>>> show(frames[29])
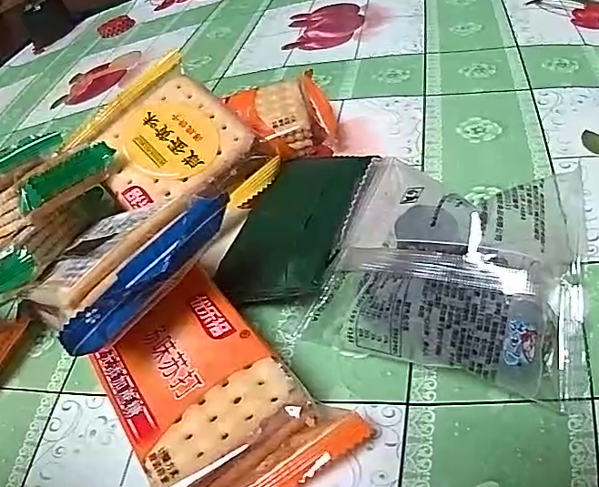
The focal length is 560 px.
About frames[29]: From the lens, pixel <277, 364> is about 17.0 centimeters away.
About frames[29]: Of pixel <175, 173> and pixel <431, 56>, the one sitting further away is pixel <431, 56>.
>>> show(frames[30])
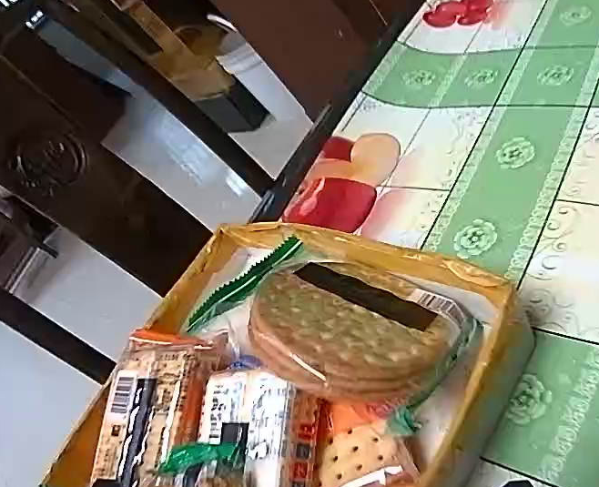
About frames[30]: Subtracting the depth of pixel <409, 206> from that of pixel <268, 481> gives -11.4 centimeters.
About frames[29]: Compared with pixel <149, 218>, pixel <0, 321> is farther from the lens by 4.6 centimeters.
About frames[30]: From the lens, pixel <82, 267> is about 246.5 centimeters away.
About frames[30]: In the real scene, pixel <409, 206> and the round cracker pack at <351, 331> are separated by 12.8 centimeters, point to point.
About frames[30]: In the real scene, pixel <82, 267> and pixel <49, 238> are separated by 64.1 centimeters, point to point.
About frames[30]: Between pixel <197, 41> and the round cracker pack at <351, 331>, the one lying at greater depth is pixel <197, 41>.
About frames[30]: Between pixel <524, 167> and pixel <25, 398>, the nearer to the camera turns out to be pixel <524, 167>.
